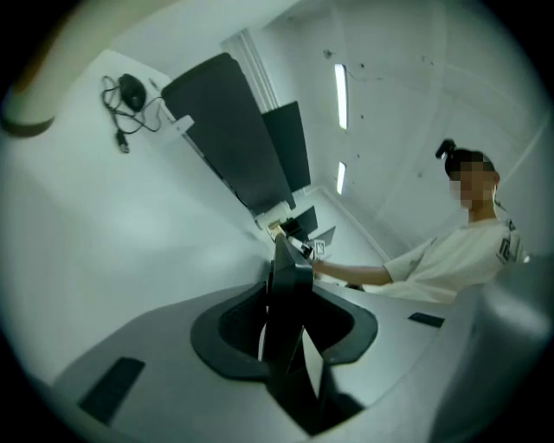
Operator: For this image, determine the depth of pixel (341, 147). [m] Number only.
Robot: 3.233
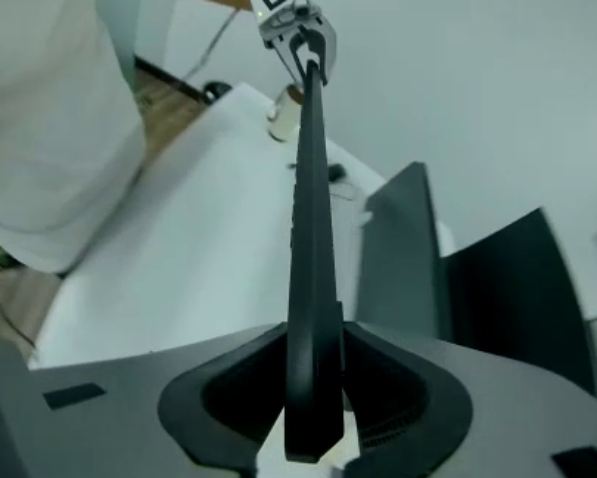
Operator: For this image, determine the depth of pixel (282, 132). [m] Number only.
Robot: 0.633
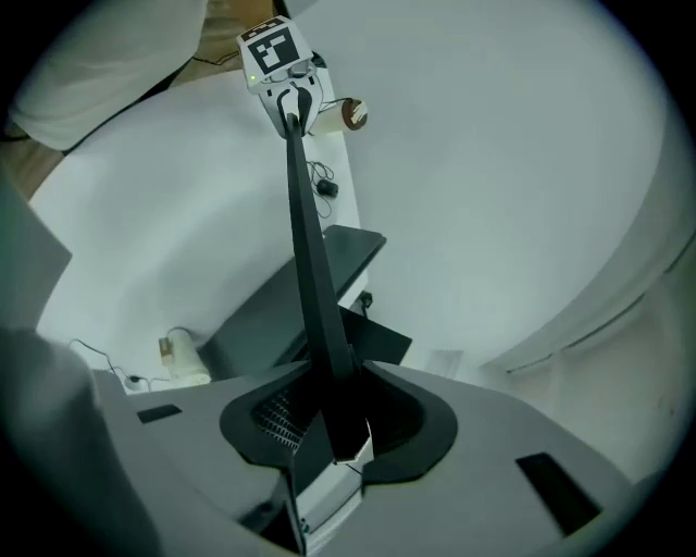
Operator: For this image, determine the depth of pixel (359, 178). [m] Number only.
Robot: 1.217
